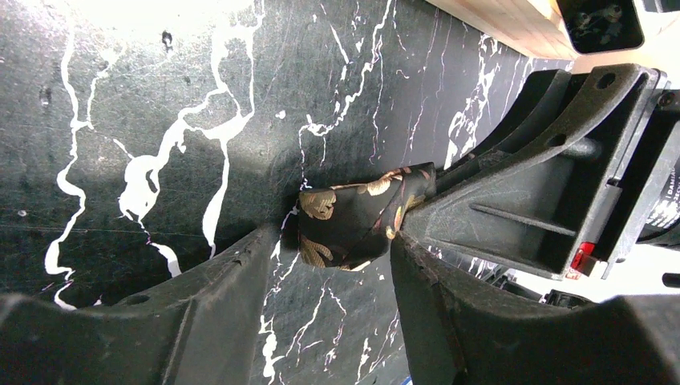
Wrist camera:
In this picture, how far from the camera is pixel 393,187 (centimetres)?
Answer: Roughly 15 centimetres from the viewpoint.
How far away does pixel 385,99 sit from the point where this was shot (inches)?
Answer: Around 7 inches.
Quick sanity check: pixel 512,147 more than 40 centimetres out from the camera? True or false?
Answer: false
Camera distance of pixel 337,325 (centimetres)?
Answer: It's 22 centimetres away.
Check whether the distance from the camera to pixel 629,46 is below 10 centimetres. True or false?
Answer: false
